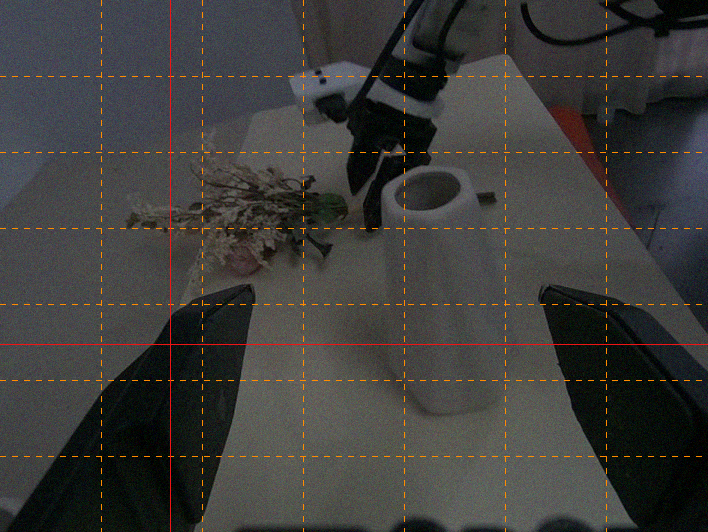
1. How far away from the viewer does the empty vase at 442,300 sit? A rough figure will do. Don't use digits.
Twenty-three centimetres.
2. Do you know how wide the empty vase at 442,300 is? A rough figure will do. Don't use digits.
Seven centimetres.
